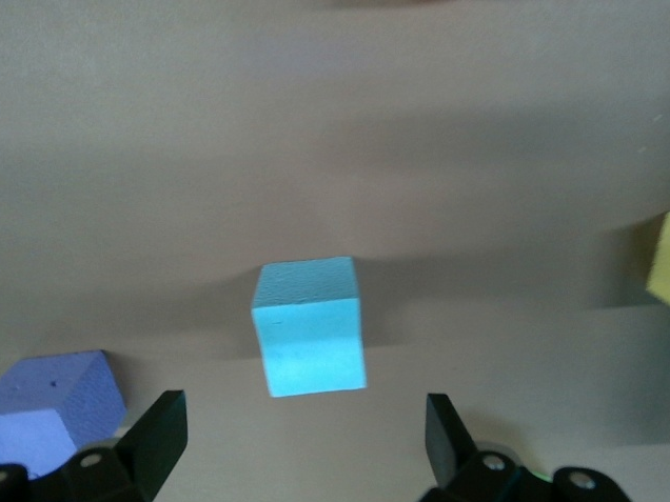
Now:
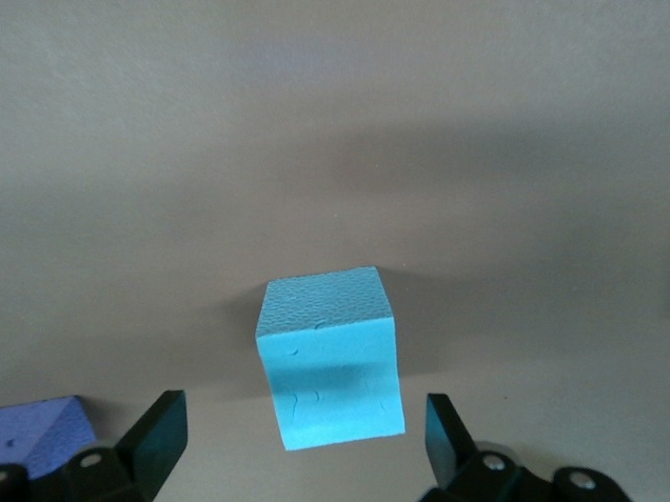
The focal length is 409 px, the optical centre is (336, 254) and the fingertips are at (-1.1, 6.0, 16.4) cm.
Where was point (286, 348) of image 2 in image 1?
[274, 318]
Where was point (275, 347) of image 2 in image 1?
[266, 317]
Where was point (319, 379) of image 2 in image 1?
[299, 344]
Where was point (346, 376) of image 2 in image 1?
[320, 342]
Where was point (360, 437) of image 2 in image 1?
[330, 389]
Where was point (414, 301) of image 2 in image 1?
[381, 285]
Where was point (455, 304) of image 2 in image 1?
[414, 289]
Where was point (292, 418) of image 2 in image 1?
[277, 372]
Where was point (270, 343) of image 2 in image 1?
[262, 314]
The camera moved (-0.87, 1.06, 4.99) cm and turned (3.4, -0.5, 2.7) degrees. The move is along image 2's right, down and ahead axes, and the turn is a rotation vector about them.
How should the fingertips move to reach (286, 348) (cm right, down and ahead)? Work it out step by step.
Same point in image 1: (274, 318)
Lens distortion: small
Corrected for the turn = (274, 318) rotated by (-3.4, 0.5, -2.7) degrees = (281, 346)
Shift in x = 281 − 286 = -5 px, too small to triangulate
Depth by eye ≈ 17.2 cm
Right of the camera = (x − centre x) × depth ÷ focal length = (286 − 336) × 17.2 ÷ 409 = -2.1 cm
Down from the camera = (y − centre y) × depth ÷ focal length = (348 − 254) × 17.2 ÷ 409 = 4.0 cm
From the fingertips = (right, down, depth) − fingertips = (-2.1, 4.0, 17.2) − (-1.1, 6.0, 16.4) = (-1.0, -2.0, 0.8) cm
Would the fingertips close on that exact spot? no
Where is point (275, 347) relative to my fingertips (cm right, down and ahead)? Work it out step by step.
Same point in image 1: (266, 317)
Lens distortion: small
Corrected for the turn = (266, 317) rotated by (-3.4, 0.5, -2.7) degrees = (273, 345)
Shift in x = 273 − 275 = -2 px, too small to triangulate
Depth by eye ≈ 17.2 cm
Right of the camera = (x − centre x) × depth ÷ focal length = (275 − 336) × 17.2 ÷ 409 = -2.6 cm
Down from the camera = (y − centre y) × depth ÷ focal length = (347 − 254) × 17.2 ÷ 409 = 3.9 cm
From the fingertips = (right, down, depth) − fingertips = (-2.6, 3.9, 17.2) − (-1.1, 6.0, 16.4) = (-1.5, -2.1, 0.8) cm
Would the fingertips close on that exact spot? no
